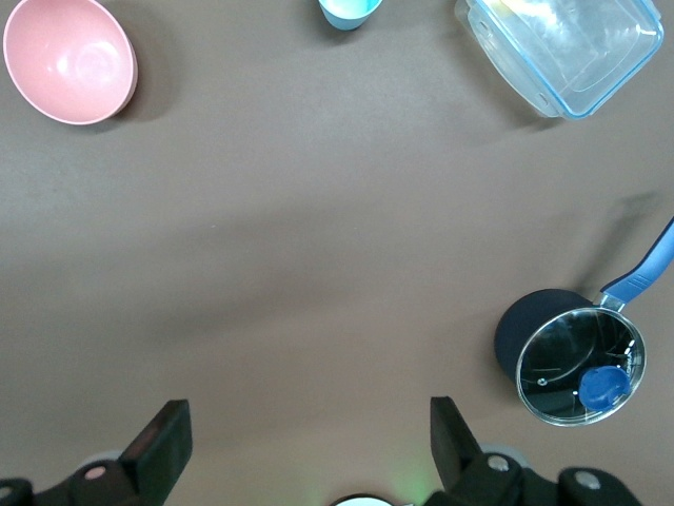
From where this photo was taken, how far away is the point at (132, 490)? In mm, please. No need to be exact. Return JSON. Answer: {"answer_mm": 95}
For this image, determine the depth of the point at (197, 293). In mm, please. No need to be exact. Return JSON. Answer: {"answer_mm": 565}
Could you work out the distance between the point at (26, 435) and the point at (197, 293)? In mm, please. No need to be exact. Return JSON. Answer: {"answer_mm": 353}
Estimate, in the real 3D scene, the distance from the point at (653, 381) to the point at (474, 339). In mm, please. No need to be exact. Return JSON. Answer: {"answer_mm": 298}
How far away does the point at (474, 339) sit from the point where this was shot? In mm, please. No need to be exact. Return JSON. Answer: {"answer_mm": 597}
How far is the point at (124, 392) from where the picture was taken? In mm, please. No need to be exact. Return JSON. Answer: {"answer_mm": 598}
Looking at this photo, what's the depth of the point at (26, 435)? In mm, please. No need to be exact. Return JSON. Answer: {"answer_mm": 609}
